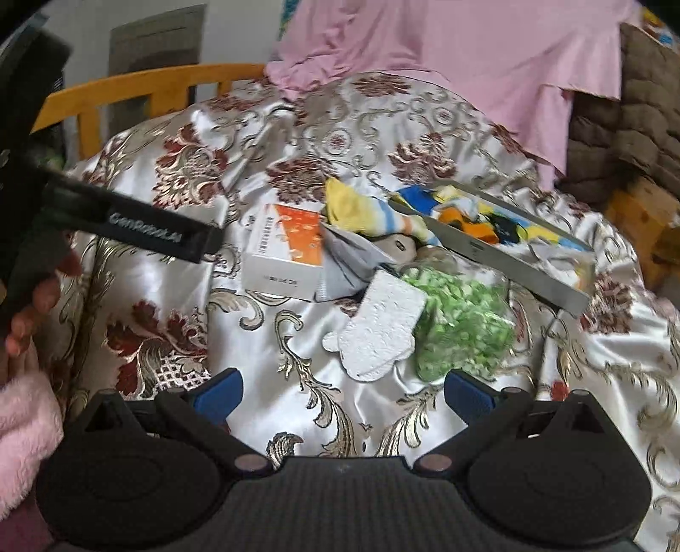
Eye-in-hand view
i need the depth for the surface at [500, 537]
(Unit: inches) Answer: approximately 1.3 in
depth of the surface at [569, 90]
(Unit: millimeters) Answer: approximately 567 mm
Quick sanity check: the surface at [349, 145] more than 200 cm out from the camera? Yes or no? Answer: no
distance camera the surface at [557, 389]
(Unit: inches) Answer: approximately 9.2 in
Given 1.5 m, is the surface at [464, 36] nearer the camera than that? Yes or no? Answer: yes
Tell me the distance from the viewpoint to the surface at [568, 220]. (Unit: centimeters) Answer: approximately 54.7 cm
